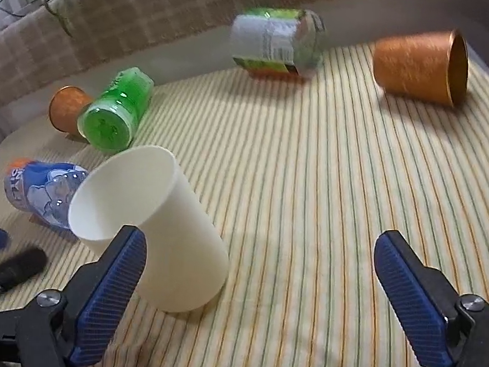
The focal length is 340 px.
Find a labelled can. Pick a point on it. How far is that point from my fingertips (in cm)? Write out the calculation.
Where the fingertips would meet: pixel (259, 229), depth ≈ 12.9 cm
Labelled can: pixel (271, 41), depth ≈ 37.4 cm
Ahead = object depth - fingertip depth = 37.4 - 12.9 = 24.5 cm
Right of the fingertips ≈ 1.6 cm
Down from the fingertips ≈ -14.1 cm
Total distance = sqrt(ahead^2 + right^2 + down^2) = sqrt(24.5^2 + 1.6^2 + (-14.1)^2) = 28.3 cm
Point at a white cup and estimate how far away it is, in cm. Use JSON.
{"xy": [141, 187], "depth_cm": 21.0}
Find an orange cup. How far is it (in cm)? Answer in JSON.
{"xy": [425, 67], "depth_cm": 27.2}
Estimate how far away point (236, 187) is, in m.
0.29
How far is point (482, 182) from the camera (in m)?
0.21
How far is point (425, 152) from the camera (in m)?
0.26
